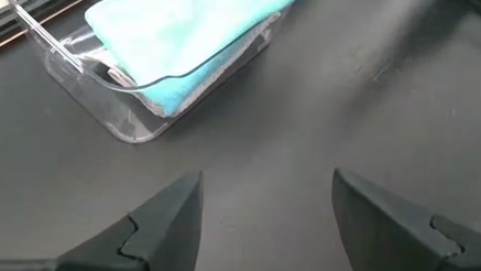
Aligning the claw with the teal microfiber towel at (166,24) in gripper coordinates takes 8.3 cm left and 2.9 cm up.
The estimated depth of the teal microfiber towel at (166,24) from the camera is 35.9 cm.
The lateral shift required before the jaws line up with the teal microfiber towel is 8.3 cm left.
